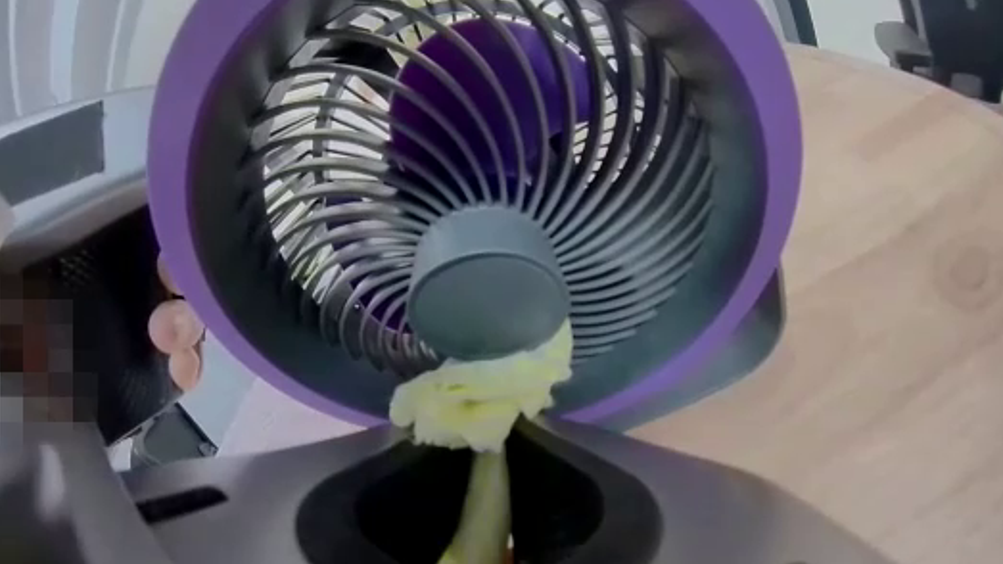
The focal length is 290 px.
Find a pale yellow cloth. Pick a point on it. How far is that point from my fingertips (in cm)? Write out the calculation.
Where the fingertips would meet: at (472, 404), depth ≈ 10.7 cm
Pale yellow cloth: at (468, 403), depth ≈ 7.9 cm
Ahead = object depth - fingertip depth = 7.9 - 10.7 = -2.8 cm
Right of the fingertips ≈ 0.1 cm
Down from the fingertips ≈ -1.4 cm
Distance = √(ahead² + right² + down²) = √((-2.8)² + 0.1² + (-1.4)²) = 3.1 cm
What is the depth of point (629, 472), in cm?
4.7
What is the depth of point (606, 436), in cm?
6.3
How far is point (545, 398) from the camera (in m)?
0.083
